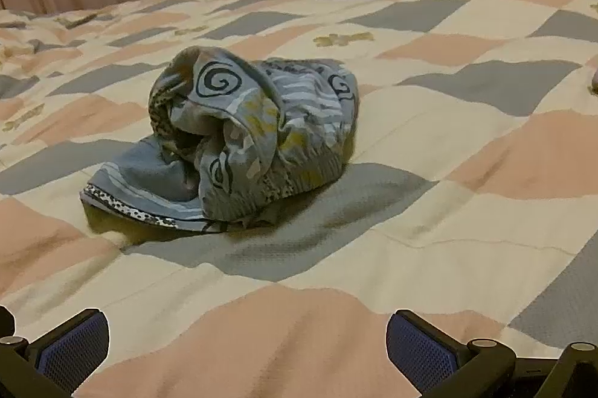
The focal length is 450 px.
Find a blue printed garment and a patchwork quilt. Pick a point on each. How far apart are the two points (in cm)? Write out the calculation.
Blue printed garment: pixel (243, 137), depth ≈ 27.0 cm
Patchwork quilt: pixel (508, 205), depth ≈ 25.5 cm
Difference across the image ≈ 17.8 cm
Depth difference = 27.0 - 25.5 = 1.5 cm
Total distance = √(difference across the image² + depth difference²) = √(17.8² + 1.5²) = 17.9 cm
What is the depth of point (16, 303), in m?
0.287
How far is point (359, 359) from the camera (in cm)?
19.7
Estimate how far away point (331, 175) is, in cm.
30.7
